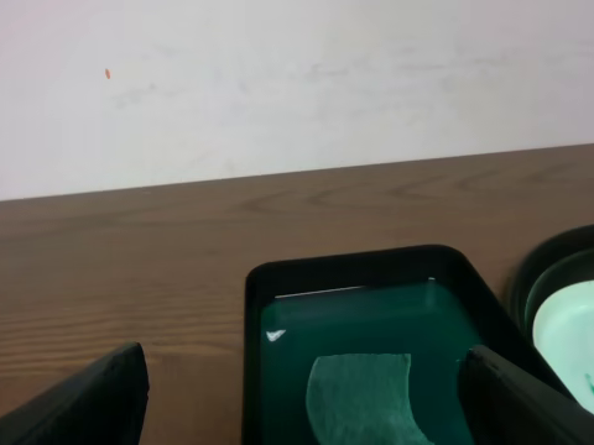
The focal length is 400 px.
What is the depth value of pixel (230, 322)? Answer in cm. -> 34.7 centimeters
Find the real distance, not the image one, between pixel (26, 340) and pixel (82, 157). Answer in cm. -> 31.5 centimeters
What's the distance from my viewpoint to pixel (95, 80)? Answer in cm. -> 53.3 centimeters
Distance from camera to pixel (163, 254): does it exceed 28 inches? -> no
